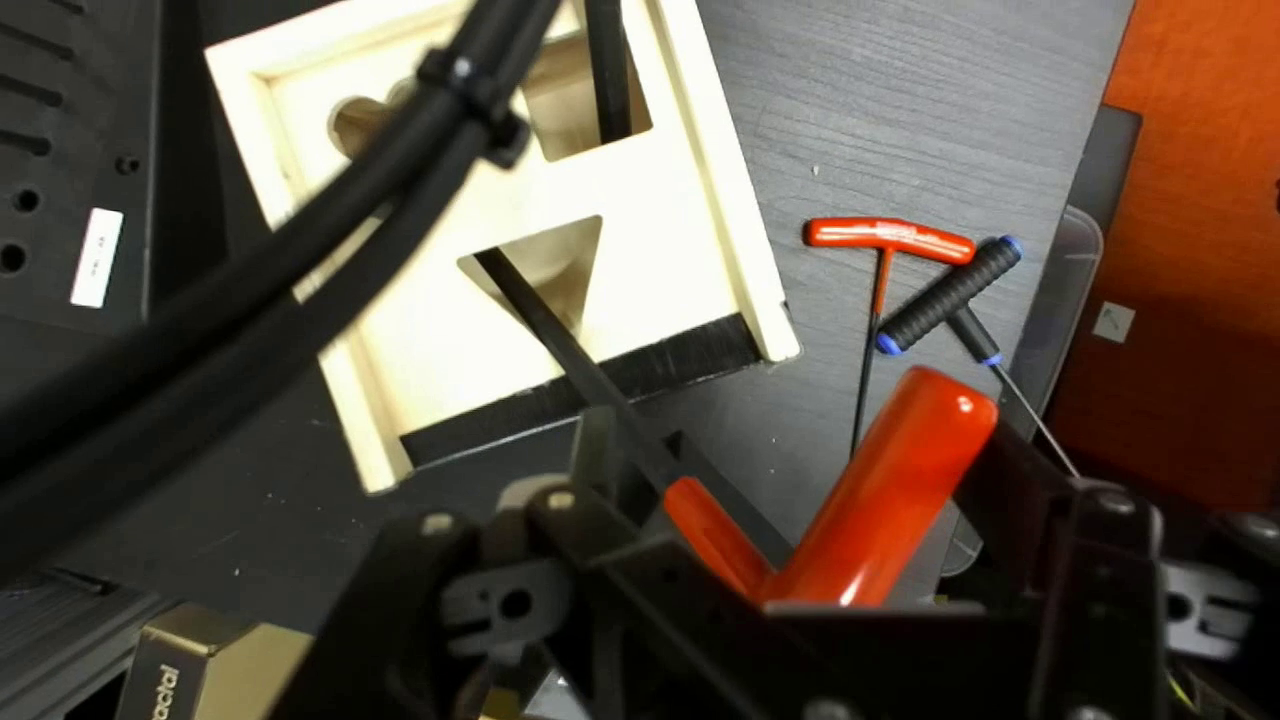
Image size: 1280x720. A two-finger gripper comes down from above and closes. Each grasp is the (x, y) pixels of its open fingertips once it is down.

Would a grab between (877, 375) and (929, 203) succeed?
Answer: Yes

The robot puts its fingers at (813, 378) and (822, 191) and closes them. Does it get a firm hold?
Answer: No

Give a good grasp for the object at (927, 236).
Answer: [[889, 374], [916, 200]]

